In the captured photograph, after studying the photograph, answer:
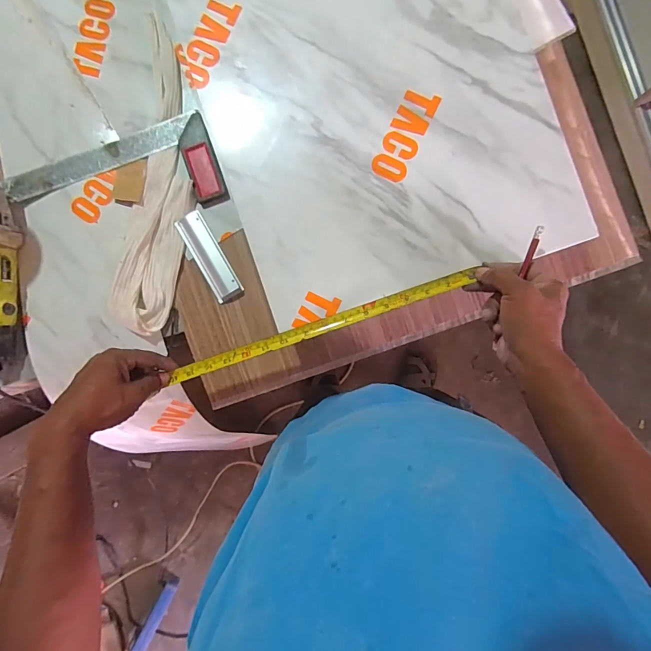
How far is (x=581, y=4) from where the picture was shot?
127.0 centimetres

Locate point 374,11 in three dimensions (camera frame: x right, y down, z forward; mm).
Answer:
(59, -380, 473)

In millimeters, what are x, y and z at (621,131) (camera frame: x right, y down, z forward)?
(988, -646, 1303)

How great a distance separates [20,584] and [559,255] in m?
0.67

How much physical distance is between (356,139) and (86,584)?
1.769 feet

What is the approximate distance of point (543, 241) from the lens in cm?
46.8

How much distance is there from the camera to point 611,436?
0.33 metres

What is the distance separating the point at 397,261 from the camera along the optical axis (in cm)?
47.2

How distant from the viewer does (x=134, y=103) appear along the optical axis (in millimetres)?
556

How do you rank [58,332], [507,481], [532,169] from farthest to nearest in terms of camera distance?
[58,332], [532,169], [507,481]

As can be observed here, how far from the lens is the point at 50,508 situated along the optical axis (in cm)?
34.6

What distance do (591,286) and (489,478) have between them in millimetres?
1312

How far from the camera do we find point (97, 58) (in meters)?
0.56

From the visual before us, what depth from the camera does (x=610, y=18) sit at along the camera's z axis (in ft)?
4.09

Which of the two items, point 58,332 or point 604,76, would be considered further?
point 604,76

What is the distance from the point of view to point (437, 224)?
0.47 m

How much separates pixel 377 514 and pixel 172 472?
4.414 ft

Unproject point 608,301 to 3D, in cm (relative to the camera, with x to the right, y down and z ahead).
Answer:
(99.3, -8.3, 137.0)

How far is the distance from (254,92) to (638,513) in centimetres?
58.2

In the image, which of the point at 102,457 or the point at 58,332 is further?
the point at 102,457

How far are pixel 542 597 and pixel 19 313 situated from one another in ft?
2.19

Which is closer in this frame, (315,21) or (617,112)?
(315,21)

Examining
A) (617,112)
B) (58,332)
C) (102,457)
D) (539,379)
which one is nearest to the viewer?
(539,379)
